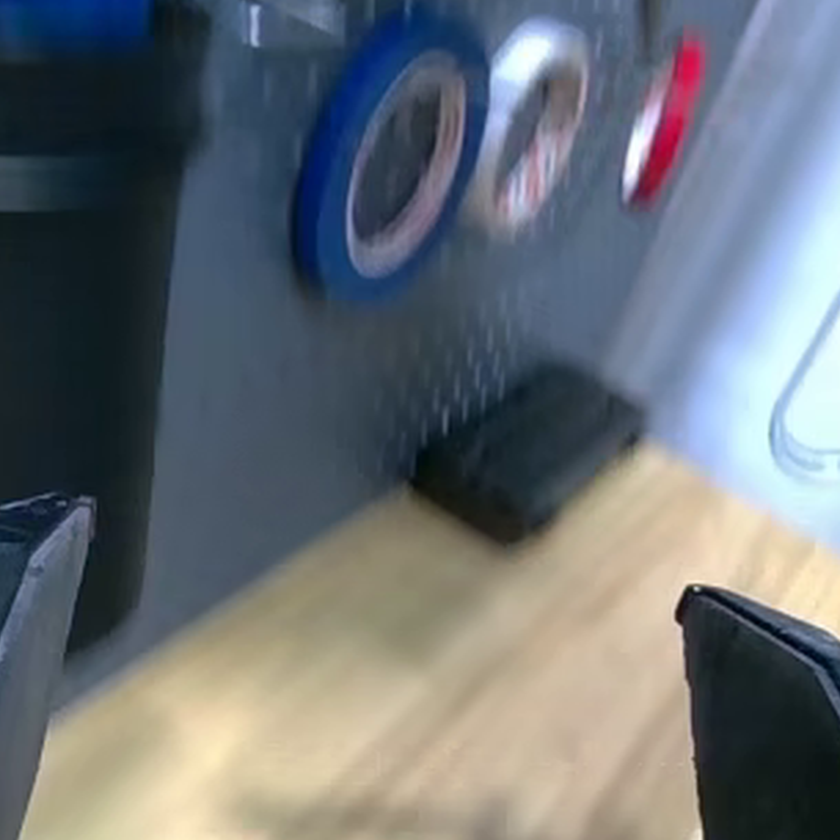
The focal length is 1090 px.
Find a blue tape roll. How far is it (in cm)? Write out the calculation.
Position in the image: (425, 53)
Endpoints: (343, 298), (438, 14)
Apparent size = √((438 - 343)² + (298 - 14)²) = 299 px
Actual size ≈ 10.9 cm
Distance from the camera = focal length · actual size / apparent size = 1090 · 10.9 / 299 = 39.7 cm
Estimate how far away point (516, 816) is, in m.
0.465
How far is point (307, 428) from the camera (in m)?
0.475
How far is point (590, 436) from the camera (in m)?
0.669
